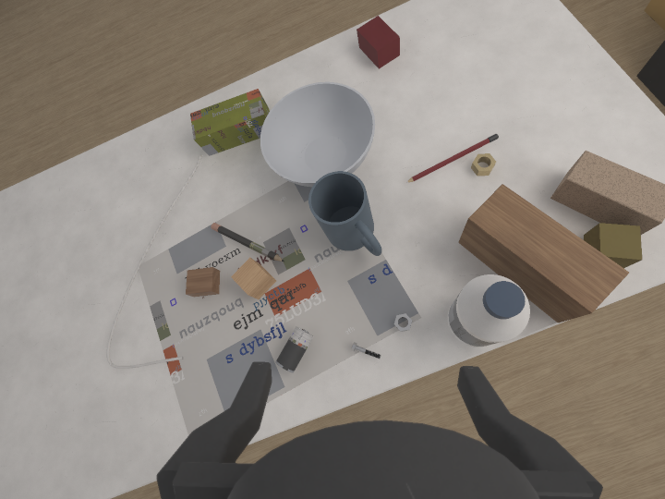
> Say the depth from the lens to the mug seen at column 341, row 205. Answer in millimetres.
Close to 493 millimetres.
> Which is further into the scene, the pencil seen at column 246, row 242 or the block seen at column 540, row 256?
I think the pencil.
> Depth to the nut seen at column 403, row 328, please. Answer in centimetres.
Approximately 42.9 centimetres.
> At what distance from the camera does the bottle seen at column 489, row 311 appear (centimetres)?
Roughly 30.1 centimetres.
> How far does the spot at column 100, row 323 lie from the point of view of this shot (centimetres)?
Looks like 52.6 centimetres.
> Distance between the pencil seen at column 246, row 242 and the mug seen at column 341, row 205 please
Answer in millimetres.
Best guess: 145 millimetres.
